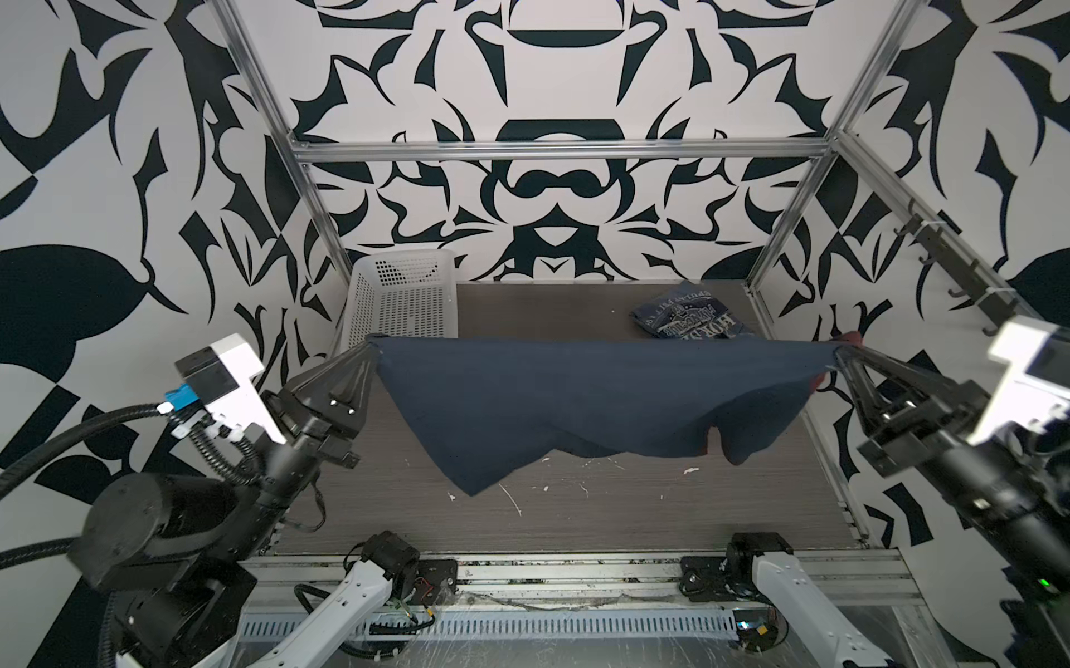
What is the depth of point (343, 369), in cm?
38.9
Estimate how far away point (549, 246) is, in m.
1.192
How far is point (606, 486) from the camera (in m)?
0.865
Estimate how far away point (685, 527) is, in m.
0.817
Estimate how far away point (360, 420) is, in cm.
40.9
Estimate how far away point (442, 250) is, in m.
1.186
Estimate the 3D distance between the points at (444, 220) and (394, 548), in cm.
77.7
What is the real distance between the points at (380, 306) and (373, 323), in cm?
7.0
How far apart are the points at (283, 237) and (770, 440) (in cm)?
104.5
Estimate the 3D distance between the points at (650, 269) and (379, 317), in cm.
78.3
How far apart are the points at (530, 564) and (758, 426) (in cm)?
48.1
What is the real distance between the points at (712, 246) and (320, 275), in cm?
106.5
